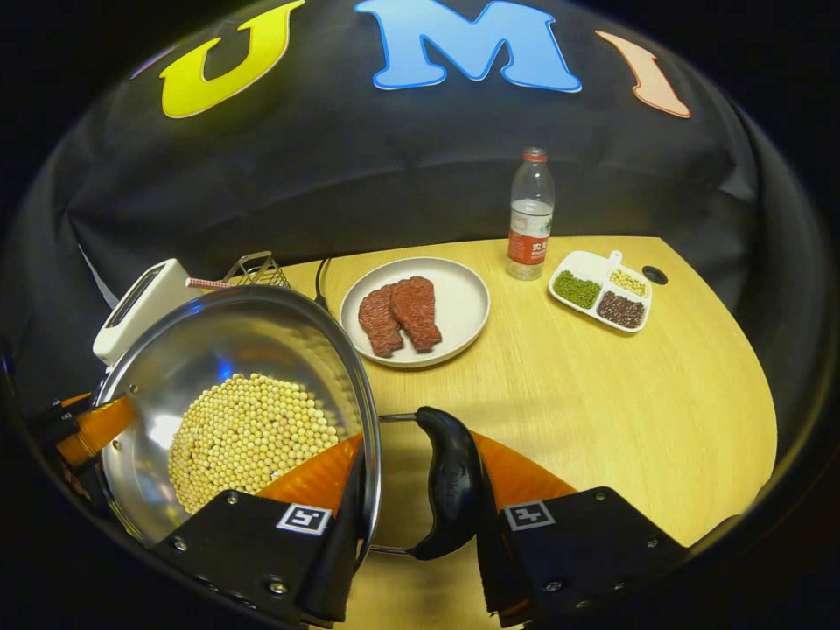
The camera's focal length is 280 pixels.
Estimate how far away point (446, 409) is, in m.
0.30
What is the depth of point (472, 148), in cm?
37.0
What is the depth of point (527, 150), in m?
0.29
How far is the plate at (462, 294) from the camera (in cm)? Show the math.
Real size ≈ 20.8 cm
Opposite edges: (339, 312), (488, 312)
Size in pixels = 488 − 339 = 149 px
Depth = focal length × real size / size in pixels = 280 × 20.8 / 149 = 39.1 cm
